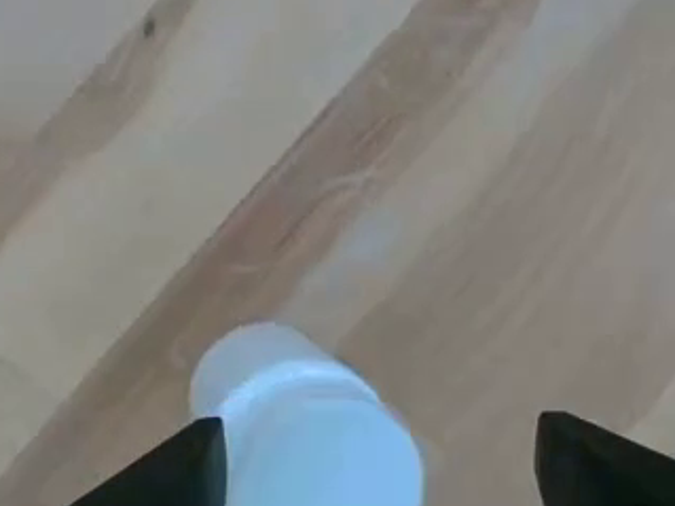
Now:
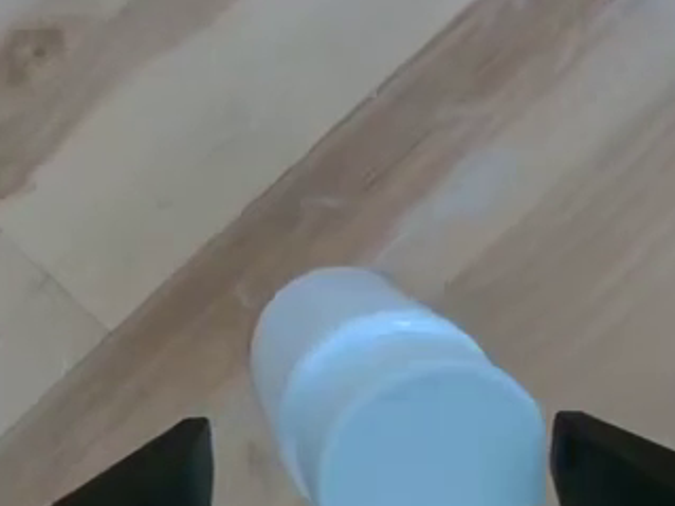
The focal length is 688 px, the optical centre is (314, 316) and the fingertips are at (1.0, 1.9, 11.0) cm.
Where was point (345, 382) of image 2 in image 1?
[251, 423]
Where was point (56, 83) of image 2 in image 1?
out of view
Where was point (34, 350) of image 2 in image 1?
out of view
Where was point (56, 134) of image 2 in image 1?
out of view
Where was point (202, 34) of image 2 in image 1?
[116, 141]
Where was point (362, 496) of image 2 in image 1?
out of view
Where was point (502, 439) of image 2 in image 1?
[387, 461]
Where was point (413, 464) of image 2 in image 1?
[308, 482]
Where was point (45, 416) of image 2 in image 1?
[10, 484]
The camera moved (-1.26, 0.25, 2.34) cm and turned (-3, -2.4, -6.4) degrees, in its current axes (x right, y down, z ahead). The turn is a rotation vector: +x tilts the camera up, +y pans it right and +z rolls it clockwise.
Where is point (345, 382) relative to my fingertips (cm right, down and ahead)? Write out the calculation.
In image 1: (251, 423)
Lens distortion: small
With the camera's turn undone = (251, 423) rotated by (3, 2.4, 6.4) degrees = (271, 380)
Parallax in x = 271 - 345 = -74 px
Pixels from centre = 271 - 314 = -43 px
Depth = (focal length × move right - pixels from centre × move ahead) / parallax = (688 × (-1.26) - (-43) × 2.34) / (-74) = (-866.88 - (-100.62)) / (-74) = -766.26 / (-74) = 10.4 cm
Right of the camera = (x - centre x) × depth / focal length = (345 - 314) × 10.4 / 688 = 0.5 cm
Down from the camera = (y - centre y) × depth / focal length = (382 - 316) × 10.4 / 688 = 1.0 cm
Offset = (right, down, depth) - fingertips = (0.5, 1.0, 10.4) - (1.0, 1.9, 11.0) = (-0.5, -0.9, -0.6) cm
Between the fingers? maybe
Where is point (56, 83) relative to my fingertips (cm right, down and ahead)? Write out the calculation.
In image 1: out of view, so can't triangulate
Estimated depth ≈ 13.6 cm
Right of the camera = (x - centre x) × depth / focal length = (56 - 314) × 13.6 / 688 = -5.1 cm
Down from the camera = (y - centre y) × depth / focal length = (83 - 316) × 13.6 / 688 = -4.6 cm
Offset = (right, down, depth) - fingertips = (-5.1, -4.6, 13.6) - (1.0, 1.9, 11.0) = (-6.1, -6.5, 2.6) cm
Between the fingers? no
